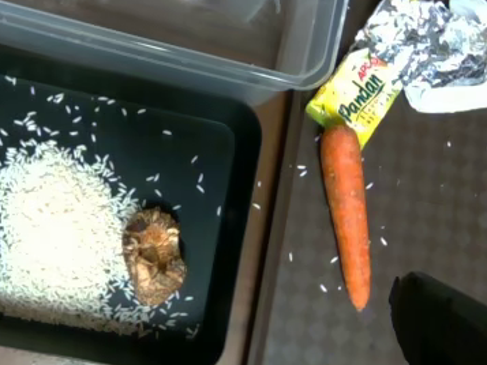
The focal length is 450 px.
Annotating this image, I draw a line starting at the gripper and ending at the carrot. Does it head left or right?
right
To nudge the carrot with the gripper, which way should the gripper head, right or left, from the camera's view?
right
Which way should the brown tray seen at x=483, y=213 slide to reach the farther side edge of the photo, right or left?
left
